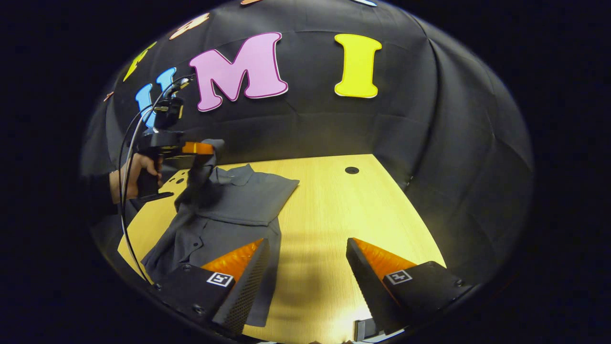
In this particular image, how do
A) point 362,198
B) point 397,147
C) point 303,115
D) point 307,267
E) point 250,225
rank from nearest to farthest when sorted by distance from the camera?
point 307,267
point 250,225
point 362,198
point 303,115
point 397,147

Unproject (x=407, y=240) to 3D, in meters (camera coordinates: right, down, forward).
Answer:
(0.241, 0.175, 0.275)

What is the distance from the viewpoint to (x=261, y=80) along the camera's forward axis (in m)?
0.39

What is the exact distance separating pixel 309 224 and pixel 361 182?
0.25 meters

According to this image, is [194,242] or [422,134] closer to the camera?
[194,242]

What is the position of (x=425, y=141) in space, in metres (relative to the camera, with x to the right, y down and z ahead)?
(0.560, -0.184, 0.545)

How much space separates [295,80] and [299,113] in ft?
0.48

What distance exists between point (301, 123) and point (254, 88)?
231 millimetres

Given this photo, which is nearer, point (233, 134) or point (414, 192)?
point (233, 134)

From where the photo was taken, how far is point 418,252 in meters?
0.24

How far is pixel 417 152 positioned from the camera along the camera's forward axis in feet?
1.94

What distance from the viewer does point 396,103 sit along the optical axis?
0.46m

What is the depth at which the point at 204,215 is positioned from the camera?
1.260ft

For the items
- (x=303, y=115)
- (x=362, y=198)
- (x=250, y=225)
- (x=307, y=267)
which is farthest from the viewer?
(x=303, y=115)

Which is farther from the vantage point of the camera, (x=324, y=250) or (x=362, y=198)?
(x=362, y=198)

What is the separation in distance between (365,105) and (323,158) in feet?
1.04

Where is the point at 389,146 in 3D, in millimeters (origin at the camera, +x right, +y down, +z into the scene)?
(375, -149, 611)

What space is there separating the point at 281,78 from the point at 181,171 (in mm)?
837

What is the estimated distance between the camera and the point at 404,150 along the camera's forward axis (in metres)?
0.60

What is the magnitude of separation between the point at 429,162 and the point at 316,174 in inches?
21.18

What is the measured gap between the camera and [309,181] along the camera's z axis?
0.54 meters

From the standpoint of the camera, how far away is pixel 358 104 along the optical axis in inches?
18.80

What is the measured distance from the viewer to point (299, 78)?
399 millimetres
